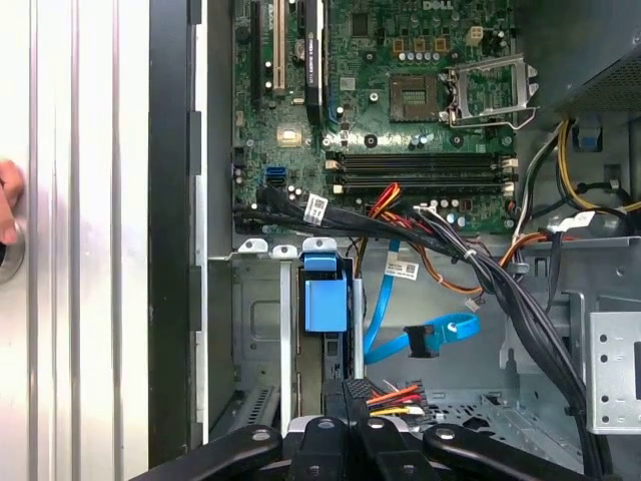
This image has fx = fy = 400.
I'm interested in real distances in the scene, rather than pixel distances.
Input: So how far is the point at (476, 52) from the point at (181, 313)? Roughly is fine.
Output: Roughly 13 in.
Input: What distance separates the disk at (323, 302) from the camera? Roughly is fine.
Output: Roughly 8 in.
Input: How far is the point at (265, 347) from the disk at (323, 302)? Roughly is fine.
Output: Roughly 7 in.
